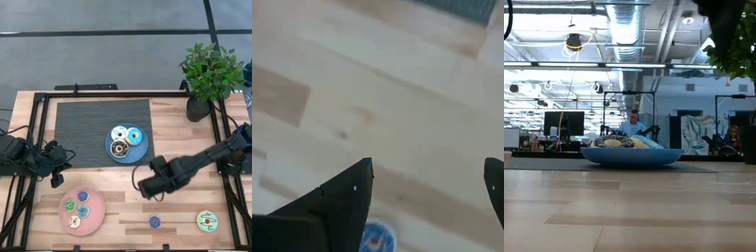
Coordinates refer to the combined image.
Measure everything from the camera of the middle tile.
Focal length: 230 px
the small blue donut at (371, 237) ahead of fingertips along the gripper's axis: 9.3 cm
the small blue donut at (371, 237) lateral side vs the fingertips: left
